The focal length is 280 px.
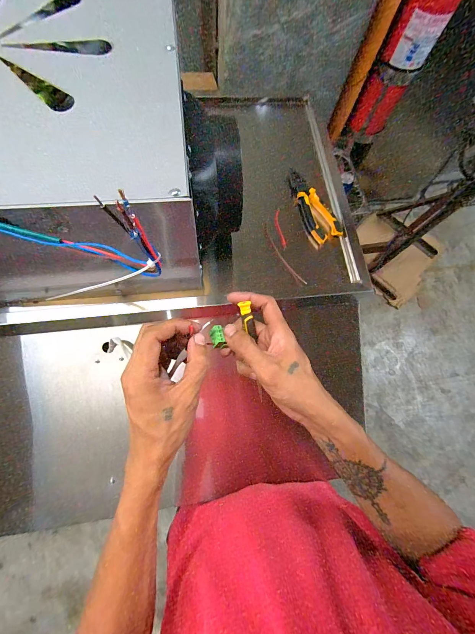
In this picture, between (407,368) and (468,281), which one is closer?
(407,368)

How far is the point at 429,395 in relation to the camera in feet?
5.156

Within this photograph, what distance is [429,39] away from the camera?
97.7cm

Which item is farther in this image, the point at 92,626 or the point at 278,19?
the point at 278,19

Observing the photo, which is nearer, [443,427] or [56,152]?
[56,152]

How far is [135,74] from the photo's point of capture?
29.6 centimetres

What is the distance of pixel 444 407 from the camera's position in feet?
5.154

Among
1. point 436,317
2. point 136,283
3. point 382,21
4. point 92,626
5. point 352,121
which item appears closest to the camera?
point 92,626

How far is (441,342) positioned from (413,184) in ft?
3.167

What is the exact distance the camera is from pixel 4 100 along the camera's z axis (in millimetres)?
272

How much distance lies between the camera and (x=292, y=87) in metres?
0.978

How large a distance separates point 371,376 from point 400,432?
325 millimetres

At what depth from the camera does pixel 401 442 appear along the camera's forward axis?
148.5 cm

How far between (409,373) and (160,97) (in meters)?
1.769

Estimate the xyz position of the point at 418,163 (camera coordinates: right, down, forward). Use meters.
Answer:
(1.037, -0.877, 1.576)

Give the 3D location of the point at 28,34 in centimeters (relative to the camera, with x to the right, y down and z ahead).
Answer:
(-23.1, -31.2, 30.4)

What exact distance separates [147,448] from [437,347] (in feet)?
6.231

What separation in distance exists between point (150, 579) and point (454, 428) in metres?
1.868

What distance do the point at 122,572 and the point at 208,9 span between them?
1.398 m

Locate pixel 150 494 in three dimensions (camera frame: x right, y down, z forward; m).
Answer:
(-0.081, 0.166, 0.257)

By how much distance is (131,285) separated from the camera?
44.8 cm

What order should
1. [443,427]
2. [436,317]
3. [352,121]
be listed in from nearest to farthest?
[352,121] → [443,427] → [436,317]

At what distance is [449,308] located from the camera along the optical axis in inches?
68.49
